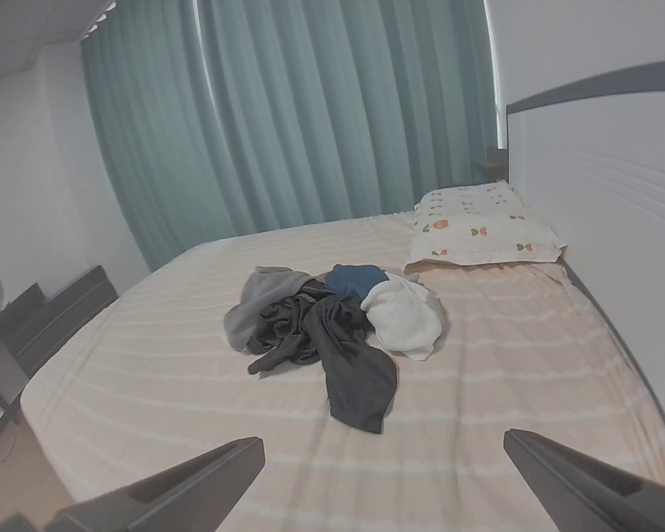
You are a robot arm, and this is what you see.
1. Using depth, how far is point (435, 166) from point (301, 108)?
0.87 m
2. If I'm looking through this camera, how far away is point (301, 108)?
1.52 m
3. What is the depth value of point (176, 263)?
1.57 m
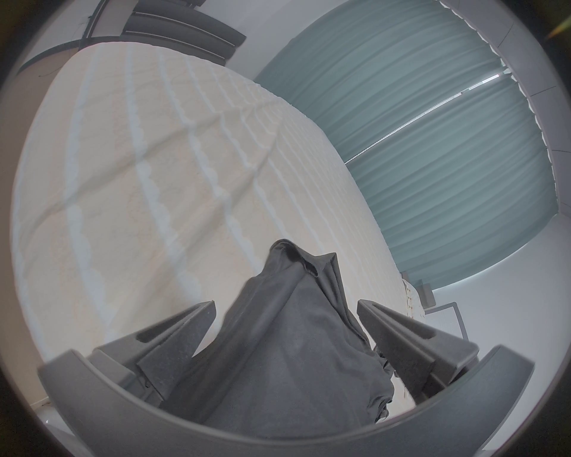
4. Using depth, how far is point (216, 133) from point (416, 276)?
2.08 m
5. If I'm looking through this camera, how far away is point (384, 113)?
1.04 m
6. What is the depth value of point (208, 297)?
0.12 m
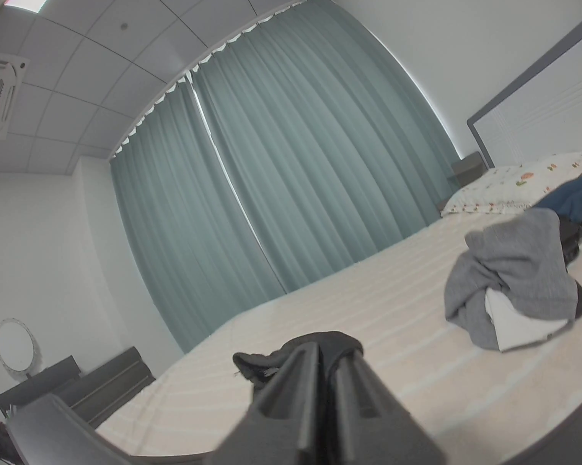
7. Using depth, how far is point (438, 289) from point (400, 390)?
0.27 m
8. If I'm looking through this camera, how far away is point (277, 206)?
1.54 m
9. What is the depth value of point (489, 131)?
0.69 m
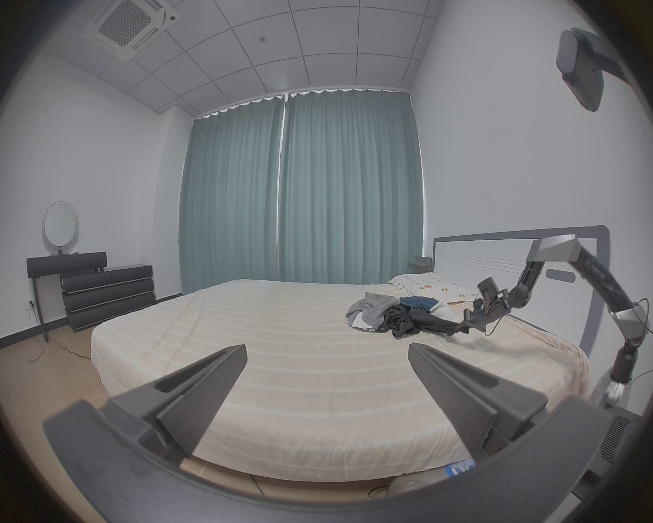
10. Using depth, how far is point (210, 174) from point (380, 328)?
2.72 m
11. If I'm looking through this camera, how far away is point (373, 180)?
1.86 m
12. What is the depth value of point (450, 139)?
1.12 m
